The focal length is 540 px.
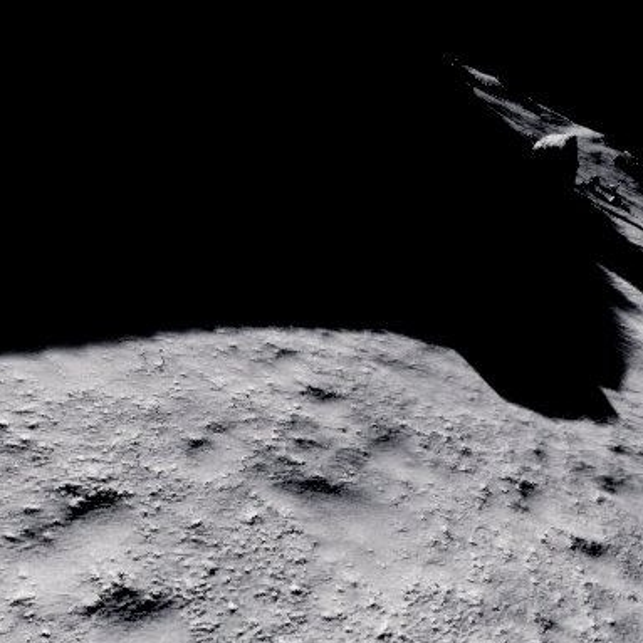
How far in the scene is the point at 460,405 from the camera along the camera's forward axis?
9.23 meters

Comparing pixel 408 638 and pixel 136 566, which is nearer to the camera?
pixel 136 566

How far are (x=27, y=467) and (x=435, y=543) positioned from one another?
4271 mm

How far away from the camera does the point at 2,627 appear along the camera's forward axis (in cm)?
364

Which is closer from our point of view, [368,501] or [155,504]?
[155,504]

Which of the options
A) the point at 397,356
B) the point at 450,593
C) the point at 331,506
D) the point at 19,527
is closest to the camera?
the point at 19,527

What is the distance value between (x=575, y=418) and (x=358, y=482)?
21.2ft

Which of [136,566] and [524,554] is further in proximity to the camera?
[524,554]

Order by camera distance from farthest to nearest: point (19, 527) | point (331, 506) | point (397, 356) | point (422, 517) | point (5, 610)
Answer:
point (397, 356) > point (422, 517) > point (331, 506) > point (19, 527) > point (5, 610)

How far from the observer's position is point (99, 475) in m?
5.08

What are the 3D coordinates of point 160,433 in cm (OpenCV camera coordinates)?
(-176, 127, 587)

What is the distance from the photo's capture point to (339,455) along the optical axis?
21.9 feet

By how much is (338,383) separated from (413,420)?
1289 mm

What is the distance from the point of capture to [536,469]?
8.26 meters

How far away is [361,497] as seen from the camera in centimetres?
614

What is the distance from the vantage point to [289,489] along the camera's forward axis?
19.1 ft

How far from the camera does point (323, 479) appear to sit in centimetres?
617

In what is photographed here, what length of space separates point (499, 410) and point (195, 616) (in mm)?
6986

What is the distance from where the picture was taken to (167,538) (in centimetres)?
473

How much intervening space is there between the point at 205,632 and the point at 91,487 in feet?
5.63

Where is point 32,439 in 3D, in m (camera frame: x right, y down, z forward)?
(-2.79, 1.17, 5.22)

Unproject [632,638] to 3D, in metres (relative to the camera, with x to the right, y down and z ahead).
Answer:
(3.46, 3.57, 5.71)

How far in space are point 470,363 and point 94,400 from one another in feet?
25.1
